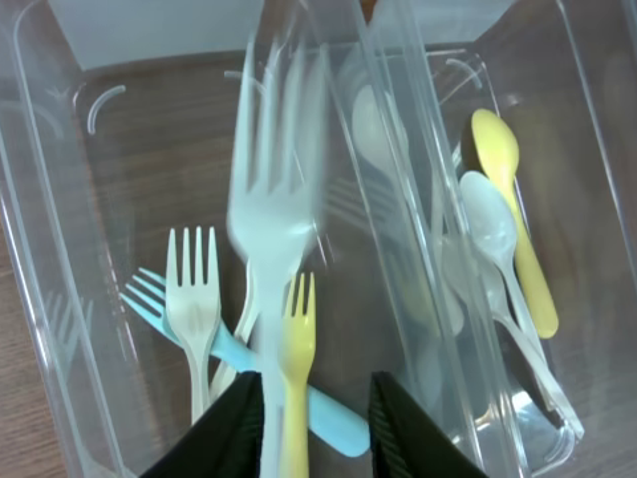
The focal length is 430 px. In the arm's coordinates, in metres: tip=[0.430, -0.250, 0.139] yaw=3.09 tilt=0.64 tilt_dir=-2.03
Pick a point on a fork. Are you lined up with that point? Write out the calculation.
Fork: pixel (194, 296)
Where the gripper would land if lowered straight down: (242, 332)
Gap right in the image ≈ -0.026 m
Gap up in the image ≈ 0.020 m
Image right, in the arm's axes = (cos(yaw), sin(yaw)) = (cos(3.09), sin(3.09)) = (-0.999, 0.052)
Image up, in the arm's axes = (-sin(yaw), cos(yaw)) = (-0.052, -0.999)
Move = gap right × image right + gap up × image up = -0.026 × (-0.999, 0.052) + 0.020 × (-0.052, -0.999) = (0.025, -0.021) m
Goal = tip + move = (0.430, -0.250) + (0.025, -0.021) = (0.455, -0.271) m
Length of the move = √(0.025² + (-0.021)²) = 0.033 m
Lined up (within 0.02 m)? 0.033 ≥ 0.02, so no
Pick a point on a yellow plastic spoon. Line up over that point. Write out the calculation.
Yellow plastic spoon: pixel (495, 140)
Where the gripper would land if lowered straight down: (242, 332)
Gap right in the image ≈ 0.163 m
Gap up in the image ≈ 0.124 m
Image right, in the arm's axes = (cos(yaw), sin(yaw)) = (cos(3.09), sin(3.09)) = (-0.999, 0.052)
Image up, in the arm's axes = (-sin(yaw), cos(yaw)) = (-0.052, -0.999)
Move = gap right × image right + gap up × image up = 0.163 × (-0.999, 0.052) + 0.124 × (-0.052, -0.999) = (-0.169, -0.115) m
Goal = tip + move = (0.430, -0.250) + (-0.169, -0.115) = (0.261, -0.365) m
Length of the move = √((-0.169)² + (-0.115)²) = 0.204 m
Lined up already (within 0.02 m)? 0.204 ≥ 0.02, so no
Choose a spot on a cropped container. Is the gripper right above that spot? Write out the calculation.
Cropped container: pixel (102, 77)
Where the gripper would land if lowered straight down: (242, 332)
Gap right in the image ≈ -0.078 m
Gap up in the image ≈ 0.136 m
Image right, in the arm's axes = (cos(yaw), sin(yaw)) = (cos(3.09), sin(3.09)) = (-0.999, 0.052)
Image up, in the arm's axes = (-sin(yaw), cos(yaw)) = (-0.052, -0.999)
Move = gap right × image right + gap up × image up = -0.078 × (-0.999, 0.052) + 0.136 × (-0.052, -0.999) = (0.071, -0.140) m
Goal = tip + move = (0.430, -0.250) + (0.071, -0.140) = (0.501, -0.390) m
Length of the move = √(0.071² + (-0.140)²) = 0.157 m
Lined up (within 0.02 m)? 0.157 ≥ 0.02, so no
